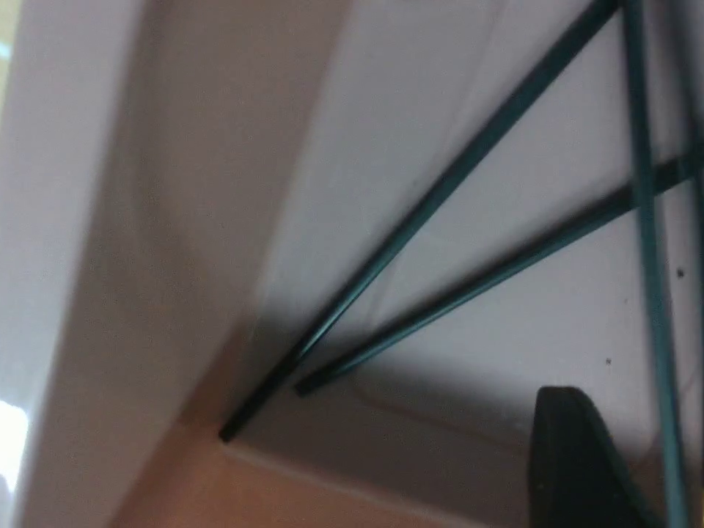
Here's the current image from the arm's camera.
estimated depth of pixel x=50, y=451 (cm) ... 12
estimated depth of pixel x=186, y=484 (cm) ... 19
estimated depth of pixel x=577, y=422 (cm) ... 10
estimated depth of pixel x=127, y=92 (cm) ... 10
